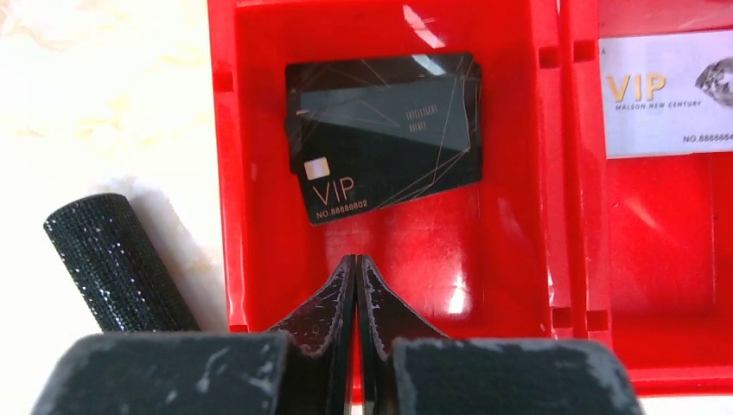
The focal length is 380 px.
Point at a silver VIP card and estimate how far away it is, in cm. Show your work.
Position in the image: (667, 71)
Opposite edges: (665, 34), (673, 154)
Size in pixels = √((673 - 665)² + (154 - 34)²) = 120 px
True size ≈ 5.4 cm
Depth = focal length · true size / size in pixels = 380 · 5.4 / 120 = 17.1 cm
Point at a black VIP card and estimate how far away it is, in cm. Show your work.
Position in the image: (383, 123)
Opposite edges: (290, 145), (479, 130)
Size in pixels = √((479 - 290)² + (145 - 130)²) = 190 px
True size ≈ 9.0 cm
Depth = focal length · true size / size in pixels = 380 · 9.0 / 190 = 18.0 cm
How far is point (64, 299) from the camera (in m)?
0.218
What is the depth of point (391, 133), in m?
0.177
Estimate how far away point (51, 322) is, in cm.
21.9
